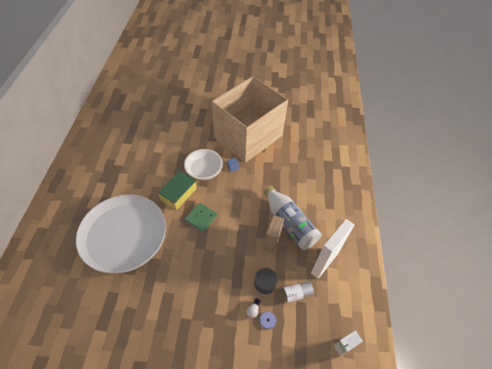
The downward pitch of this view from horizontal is 55 degrees.
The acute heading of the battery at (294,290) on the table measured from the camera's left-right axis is 14 degrees.
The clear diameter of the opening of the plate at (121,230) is 206 millimeters.
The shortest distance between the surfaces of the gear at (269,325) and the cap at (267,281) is 40 millimeters.
